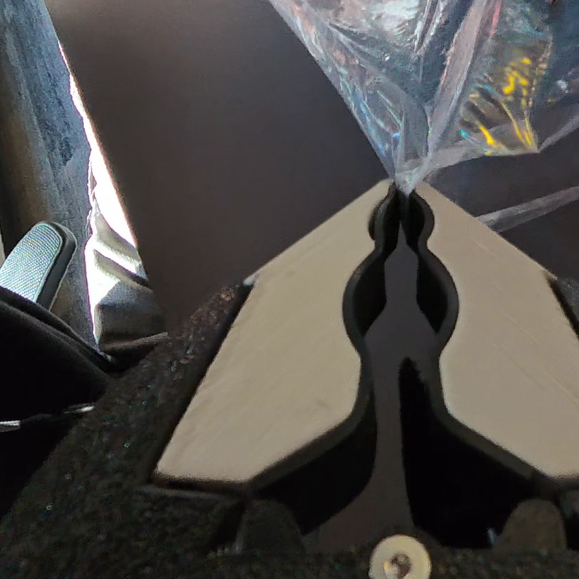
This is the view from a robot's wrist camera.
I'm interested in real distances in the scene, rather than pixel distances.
line length the spot at 239,578 to the spot at 480,192:
0.12 m
the spot at 31,394 vs the spot at 412,117 closest:
the spot at 412,117
the spot at 33,408 ↔ the spot at 412,117 distance:
0.27 m
more distant: the spot at 239,578 or the spot at 480,192:
the spot at 480,192
camera-to-spot at 33,408 distance:
0.33 m
